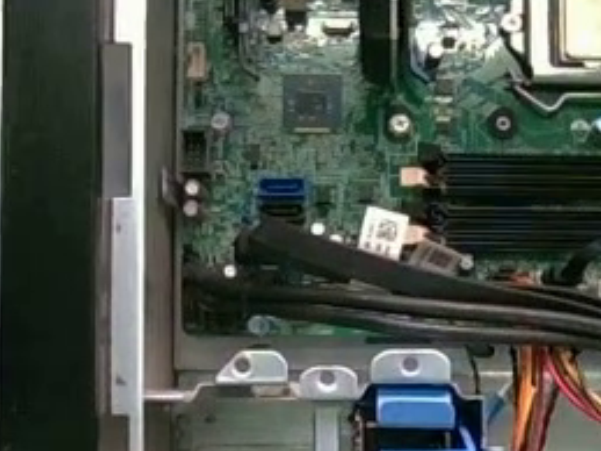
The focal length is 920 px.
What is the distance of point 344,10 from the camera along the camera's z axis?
35.6 centimetres

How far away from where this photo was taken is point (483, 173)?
33.7 cm

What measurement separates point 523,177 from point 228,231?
109 mm

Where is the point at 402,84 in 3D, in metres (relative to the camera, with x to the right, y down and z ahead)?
(0.039, -0.052, 0.350)

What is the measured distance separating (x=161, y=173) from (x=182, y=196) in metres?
0.020

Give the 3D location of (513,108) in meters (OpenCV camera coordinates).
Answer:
(0.080, -0.044, 0.346)

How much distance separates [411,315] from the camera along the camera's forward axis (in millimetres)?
268

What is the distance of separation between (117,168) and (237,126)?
0.158 metres

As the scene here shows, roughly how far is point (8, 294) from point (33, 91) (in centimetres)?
4.0

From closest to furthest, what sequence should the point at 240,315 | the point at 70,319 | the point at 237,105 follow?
the point at 70,319
the point at 240,315
the point at 237,105

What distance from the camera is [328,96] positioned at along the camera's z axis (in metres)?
0.351

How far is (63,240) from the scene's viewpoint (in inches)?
7.40

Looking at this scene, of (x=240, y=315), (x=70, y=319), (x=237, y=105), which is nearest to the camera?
(x=70, y=319)

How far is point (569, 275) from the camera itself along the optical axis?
0.315 m

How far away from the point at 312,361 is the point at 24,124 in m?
0.173

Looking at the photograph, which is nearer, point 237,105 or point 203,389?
point 203,389

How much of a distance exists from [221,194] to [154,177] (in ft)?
0.115

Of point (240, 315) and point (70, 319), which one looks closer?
point (70, 319)

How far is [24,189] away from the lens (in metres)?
0.190

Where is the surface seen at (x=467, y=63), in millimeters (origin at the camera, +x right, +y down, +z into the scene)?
(63, -60, 350)

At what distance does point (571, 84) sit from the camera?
344 mm

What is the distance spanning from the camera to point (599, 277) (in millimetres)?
321
